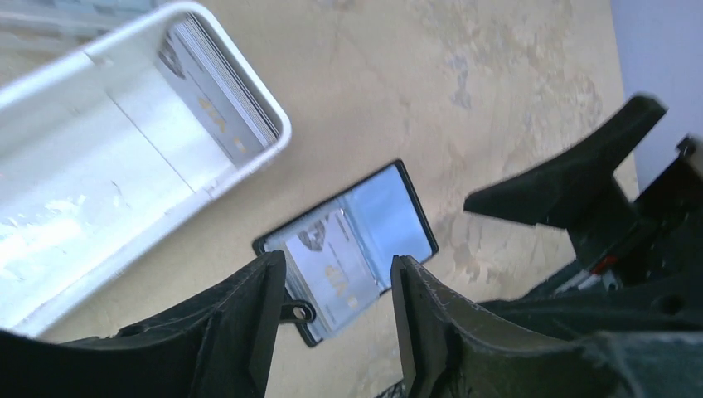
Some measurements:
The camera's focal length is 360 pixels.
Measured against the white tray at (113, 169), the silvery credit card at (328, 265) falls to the right in the image.
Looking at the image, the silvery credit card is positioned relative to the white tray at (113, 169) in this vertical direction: down.
